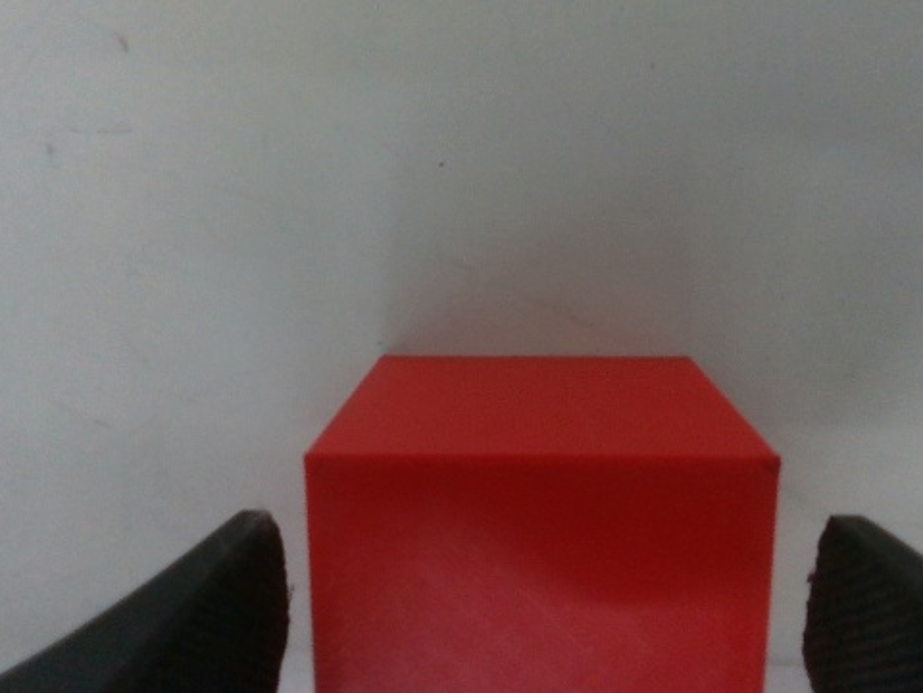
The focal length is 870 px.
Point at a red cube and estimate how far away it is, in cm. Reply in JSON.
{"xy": [543, 530], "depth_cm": 9.7}
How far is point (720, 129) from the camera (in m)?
0.14
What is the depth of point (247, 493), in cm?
15.7
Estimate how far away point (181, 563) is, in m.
0.10
